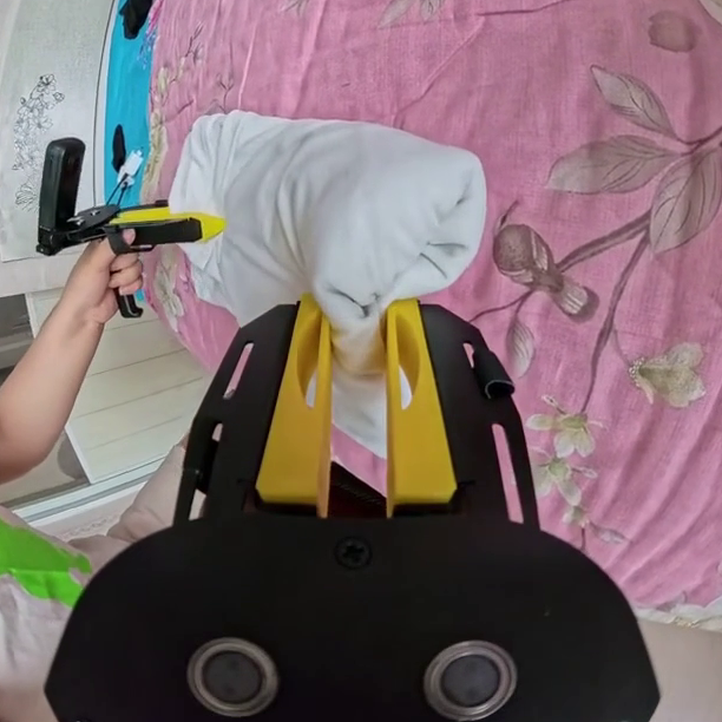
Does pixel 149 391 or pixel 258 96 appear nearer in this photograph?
pixel 258 96

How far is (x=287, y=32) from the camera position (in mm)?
184

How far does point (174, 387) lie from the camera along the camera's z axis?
1446mm

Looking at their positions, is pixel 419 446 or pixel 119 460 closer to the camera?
pixel 419 446

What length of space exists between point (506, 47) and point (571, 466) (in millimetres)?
235

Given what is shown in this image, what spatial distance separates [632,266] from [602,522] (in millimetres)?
150

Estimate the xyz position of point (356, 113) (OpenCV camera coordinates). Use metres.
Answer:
(-0.003, -0.166, 0.182)

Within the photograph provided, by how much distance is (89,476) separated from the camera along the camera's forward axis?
1.23 meters

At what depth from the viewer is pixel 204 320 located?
0.43 m

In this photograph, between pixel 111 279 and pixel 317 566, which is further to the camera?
pixel 111 279

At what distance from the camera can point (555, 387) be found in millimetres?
161

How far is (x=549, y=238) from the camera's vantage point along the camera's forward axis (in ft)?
0.45

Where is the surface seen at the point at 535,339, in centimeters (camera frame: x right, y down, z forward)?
(9.0, -0.9, 15.9)

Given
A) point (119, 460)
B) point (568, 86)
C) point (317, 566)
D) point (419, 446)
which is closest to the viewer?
point (317, 566)

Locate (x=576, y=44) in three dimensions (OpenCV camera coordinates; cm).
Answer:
(10.7, -14.3, 8.7)

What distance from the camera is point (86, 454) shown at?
3.910 feet

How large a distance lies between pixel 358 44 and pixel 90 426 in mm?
1654

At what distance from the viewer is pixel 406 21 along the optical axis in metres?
0.13

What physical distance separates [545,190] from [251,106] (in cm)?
26.7

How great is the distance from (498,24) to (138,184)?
767 millimetres

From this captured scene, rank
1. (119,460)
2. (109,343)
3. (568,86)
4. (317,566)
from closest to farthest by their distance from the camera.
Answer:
(317,566)
(568,86)
(109,343)
(119,460)

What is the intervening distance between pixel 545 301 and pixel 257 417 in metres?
0.14

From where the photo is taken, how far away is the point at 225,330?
392 millimetres
